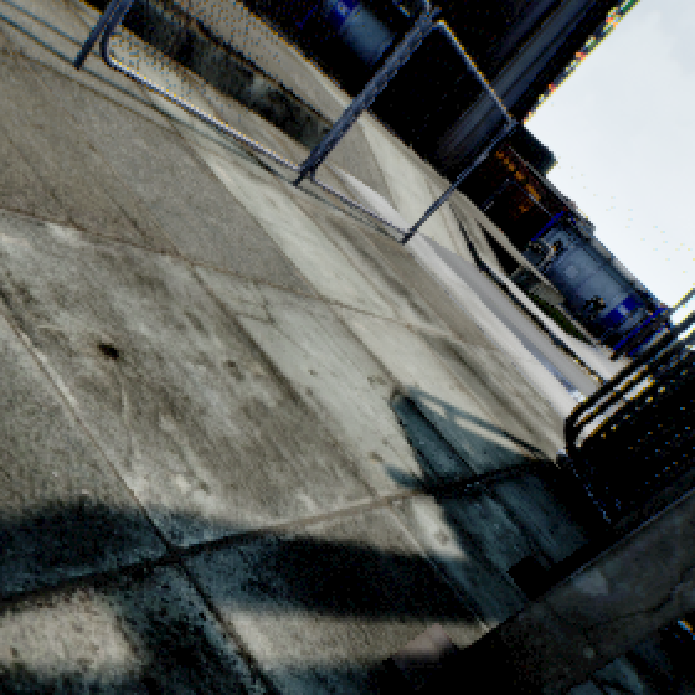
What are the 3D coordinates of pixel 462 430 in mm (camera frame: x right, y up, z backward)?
(921, -743, -6896)

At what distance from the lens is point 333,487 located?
393 centimetres

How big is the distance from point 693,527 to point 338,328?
388 cm

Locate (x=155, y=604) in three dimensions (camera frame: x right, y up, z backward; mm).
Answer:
(-572, -765, -2224)

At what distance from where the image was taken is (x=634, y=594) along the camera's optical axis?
9.23ft

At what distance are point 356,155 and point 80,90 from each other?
425 inches

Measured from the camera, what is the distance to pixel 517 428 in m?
8.82

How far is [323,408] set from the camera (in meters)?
4.72

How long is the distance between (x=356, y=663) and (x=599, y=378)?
2235 cm

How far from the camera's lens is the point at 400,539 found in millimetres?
4061

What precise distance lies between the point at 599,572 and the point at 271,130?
1010cm

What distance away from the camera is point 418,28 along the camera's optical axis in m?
9.35

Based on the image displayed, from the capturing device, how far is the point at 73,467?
96.3 inches

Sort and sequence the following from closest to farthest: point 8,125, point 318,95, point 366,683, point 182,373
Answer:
1. point 366,683
2. point 182,373
3. point 8,125
4. point 318,95

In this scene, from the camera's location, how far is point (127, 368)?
10.7ft

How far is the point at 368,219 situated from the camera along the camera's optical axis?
41.1ft

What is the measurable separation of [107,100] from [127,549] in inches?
194

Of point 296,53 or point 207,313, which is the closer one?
point 207,313

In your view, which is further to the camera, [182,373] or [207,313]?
[207,313]

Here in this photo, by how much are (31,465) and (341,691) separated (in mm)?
1303

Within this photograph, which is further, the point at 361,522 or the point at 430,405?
the point at 430,405

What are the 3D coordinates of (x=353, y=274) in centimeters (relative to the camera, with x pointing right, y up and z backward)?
(0, 67, -851)

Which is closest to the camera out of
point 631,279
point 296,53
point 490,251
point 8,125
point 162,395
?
point 162,395
